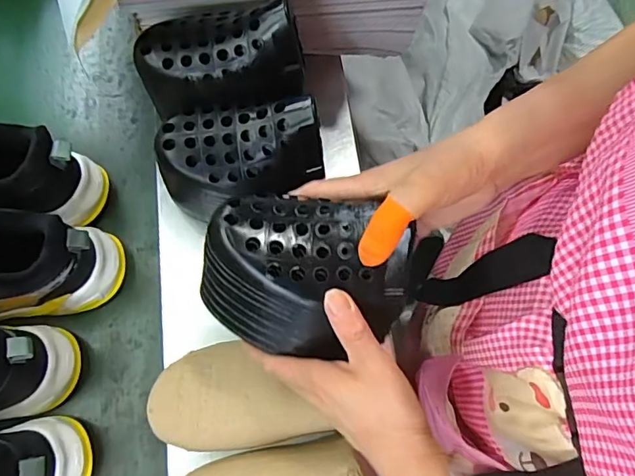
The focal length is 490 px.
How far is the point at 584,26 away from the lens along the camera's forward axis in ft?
3.487

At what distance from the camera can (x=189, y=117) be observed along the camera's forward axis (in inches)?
17.27

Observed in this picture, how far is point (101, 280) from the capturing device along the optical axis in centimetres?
48.8

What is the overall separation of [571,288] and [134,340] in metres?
0.422

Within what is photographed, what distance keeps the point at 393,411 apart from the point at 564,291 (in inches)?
4.79

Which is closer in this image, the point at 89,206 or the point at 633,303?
the point at 633,303

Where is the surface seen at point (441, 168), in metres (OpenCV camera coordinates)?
(0.076, -0.043, 0.303)

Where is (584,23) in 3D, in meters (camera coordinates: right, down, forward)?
(0.562, -0.455, 1.063)

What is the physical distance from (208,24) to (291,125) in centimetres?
12.7

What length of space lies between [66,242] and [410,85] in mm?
716

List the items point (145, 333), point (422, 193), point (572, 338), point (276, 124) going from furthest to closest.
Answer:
point (145, 333), point (276, 124), point (422, 193), point (572, 338)

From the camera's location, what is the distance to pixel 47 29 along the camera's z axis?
63.9cm

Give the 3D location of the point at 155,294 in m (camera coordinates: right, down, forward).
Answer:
(-0.180, 0.062, 0.530)

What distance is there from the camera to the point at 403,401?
306 mm

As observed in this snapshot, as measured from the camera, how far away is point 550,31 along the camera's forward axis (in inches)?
42.60

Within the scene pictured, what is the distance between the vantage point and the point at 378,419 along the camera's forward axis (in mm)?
305

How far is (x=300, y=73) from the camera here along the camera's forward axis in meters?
0.455

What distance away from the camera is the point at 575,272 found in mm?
258

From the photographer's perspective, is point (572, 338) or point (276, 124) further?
point (276, 124)

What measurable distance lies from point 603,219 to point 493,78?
88.2 centimetres

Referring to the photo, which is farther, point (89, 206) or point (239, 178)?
point (89, 206)

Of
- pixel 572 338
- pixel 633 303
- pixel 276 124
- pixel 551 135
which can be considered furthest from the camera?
pixel 276 124

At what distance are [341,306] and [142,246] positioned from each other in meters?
0.323
